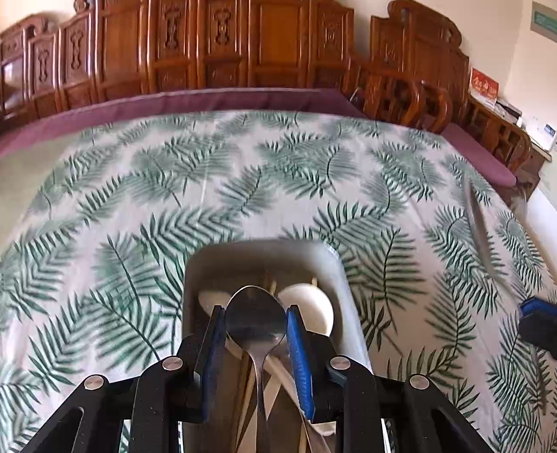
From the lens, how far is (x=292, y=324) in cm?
10.7

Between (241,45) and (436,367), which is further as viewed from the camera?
(241,45)

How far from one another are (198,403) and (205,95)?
107.4cm

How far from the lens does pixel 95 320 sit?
0.192 metres

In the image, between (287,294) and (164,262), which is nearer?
(287,294)

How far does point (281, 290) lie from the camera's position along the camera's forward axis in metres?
0.239

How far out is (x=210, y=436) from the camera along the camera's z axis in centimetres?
13.4

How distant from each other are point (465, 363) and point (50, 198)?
599mm

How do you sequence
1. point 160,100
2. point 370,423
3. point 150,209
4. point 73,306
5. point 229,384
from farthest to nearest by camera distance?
point 160,100, point 150,209, point 73,306, point 229,384, point 370,423

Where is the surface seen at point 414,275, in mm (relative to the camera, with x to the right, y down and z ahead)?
(160, 54, 276)

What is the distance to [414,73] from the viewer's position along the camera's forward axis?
3.603 feet

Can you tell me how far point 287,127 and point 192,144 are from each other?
19.0cm

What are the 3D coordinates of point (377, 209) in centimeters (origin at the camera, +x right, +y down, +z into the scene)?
(13.8, -2.5, 35.0)

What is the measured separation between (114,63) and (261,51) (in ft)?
2.184

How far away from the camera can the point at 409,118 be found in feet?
2.304

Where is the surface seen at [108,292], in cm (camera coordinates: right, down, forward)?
(-16.6, 6.2, 21.6)

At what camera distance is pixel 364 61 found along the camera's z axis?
3.084ft

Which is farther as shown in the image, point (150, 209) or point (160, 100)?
point (160, 100)

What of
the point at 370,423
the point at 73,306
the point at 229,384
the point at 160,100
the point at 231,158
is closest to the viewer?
the point at 370,423

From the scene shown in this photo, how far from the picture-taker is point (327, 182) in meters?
0.379

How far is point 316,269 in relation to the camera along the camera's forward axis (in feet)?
0.771

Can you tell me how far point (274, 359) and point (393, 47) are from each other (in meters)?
1.446

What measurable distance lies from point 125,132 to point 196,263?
1.369 feet
